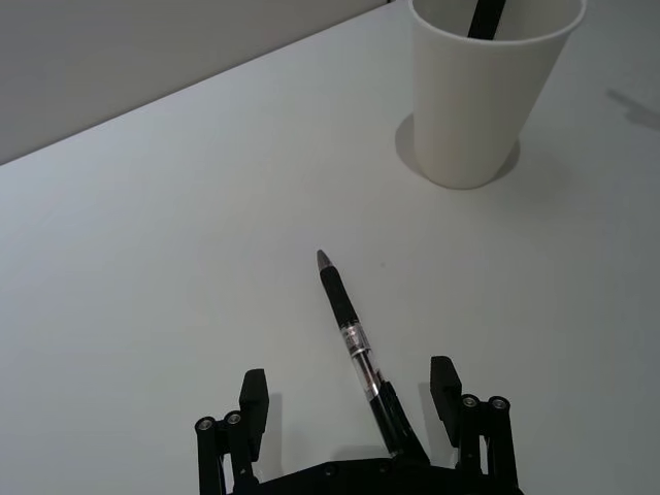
1. The point at <390, 236> farther than the point at <505, 425> by? (in mm)
142
2. Checking: how far is the pen at <341, 304> from my camera right now? (in mm)
251
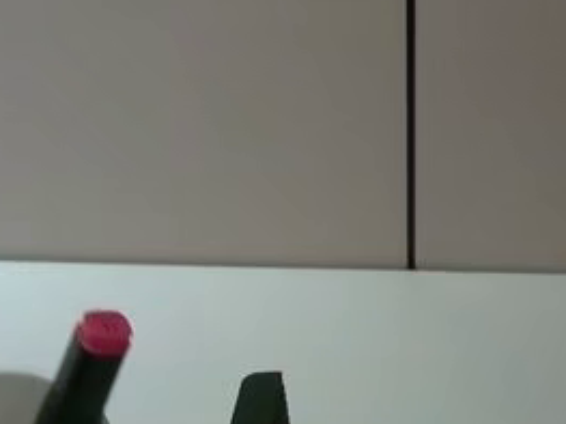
3. The point at <442, 237> farther than the point at <519, 5> by? (in mm)
96
4. Checking: how far is the point at <418, 328> from my camera right now? (in mm)
461
